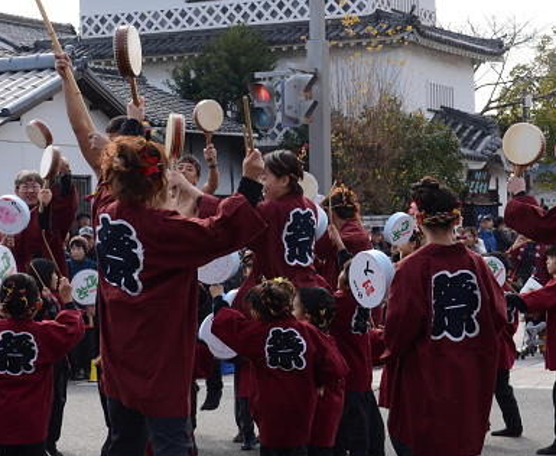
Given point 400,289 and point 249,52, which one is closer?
point 400,289

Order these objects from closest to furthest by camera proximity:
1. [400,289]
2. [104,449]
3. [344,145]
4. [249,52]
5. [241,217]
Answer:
[241,217]
[400,289]
[104,449]
[344,145]
[249,52]

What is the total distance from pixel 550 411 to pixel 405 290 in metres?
5.79

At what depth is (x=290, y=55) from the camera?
31934 mm

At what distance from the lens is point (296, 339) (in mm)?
6545

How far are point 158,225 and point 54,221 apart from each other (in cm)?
314

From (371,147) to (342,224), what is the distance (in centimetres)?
1592

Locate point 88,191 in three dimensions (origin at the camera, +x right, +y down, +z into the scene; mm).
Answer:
(-3208, -626, 21296)

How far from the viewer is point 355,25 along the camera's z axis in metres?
30.4

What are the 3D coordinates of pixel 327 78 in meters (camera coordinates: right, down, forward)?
(0.55, -1.68, 14.27)

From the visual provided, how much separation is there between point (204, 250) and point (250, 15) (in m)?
28.3

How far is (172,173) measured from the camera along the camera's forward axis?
5.68 meters

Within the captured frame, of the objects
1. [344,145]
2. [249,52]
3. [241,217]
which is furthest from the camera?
[249,52]

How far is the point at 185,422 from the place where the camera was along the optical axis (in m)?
5.33

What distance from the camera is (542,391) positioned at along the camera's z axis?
12536 mm

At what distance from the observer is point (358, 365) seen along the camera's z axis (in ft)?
25.0

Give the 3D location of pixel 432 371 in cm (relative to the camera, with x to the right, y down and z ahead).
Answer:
(72, 67, 593)

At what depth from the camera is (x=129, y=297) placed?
5.28m

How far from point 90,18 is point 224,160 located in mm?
9290

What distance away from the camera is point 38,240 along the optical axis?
28.7ft

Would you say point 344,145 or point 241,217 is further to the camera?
point 344,145

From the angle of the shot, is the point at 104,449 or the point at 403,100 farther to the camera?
the point at 403,100

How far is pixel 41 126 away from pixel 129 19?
2593 cm
